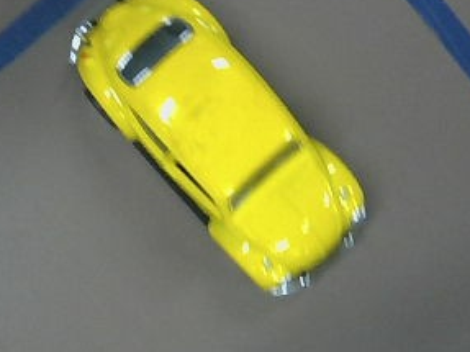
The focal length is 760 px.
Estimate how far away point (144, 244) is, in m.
0.26
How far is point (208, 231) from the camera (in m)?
0.26
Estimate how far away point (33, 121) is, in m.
0.26
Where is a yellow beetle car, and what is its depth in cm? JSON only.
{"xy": [213, 136], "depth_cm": 23.1}
